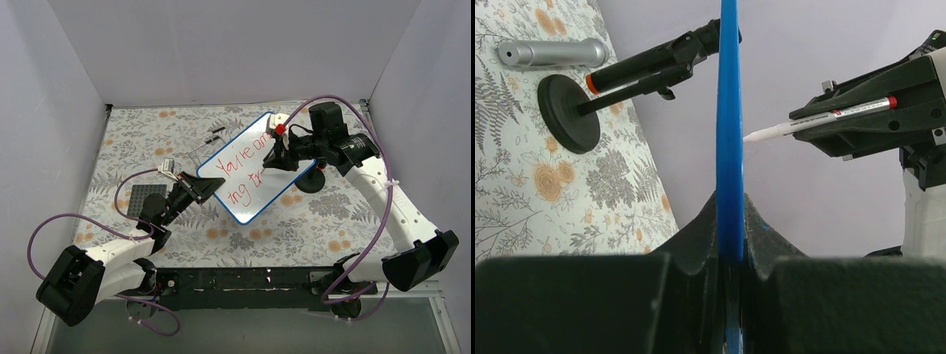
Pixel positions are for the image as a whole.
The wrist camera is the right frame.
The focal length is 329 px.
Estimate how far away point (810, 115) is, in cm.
25.4
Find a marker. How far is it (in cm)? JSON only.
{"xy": [826, 119], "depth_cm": 25.5}
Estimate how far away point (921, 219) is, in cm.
42.9
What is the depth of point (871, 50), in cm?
74.1
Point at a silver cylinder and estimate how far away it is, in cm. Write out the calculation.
Location: (553, 53)
Endpoints: (553, 41), (553, 65)
Apparent span = 65 - 41 = 24 px
Physical span ≈ 3.3 cm
Depth = focal length * physical span / apparent span = 329 * 3.3 / 24 = 45.2 cm
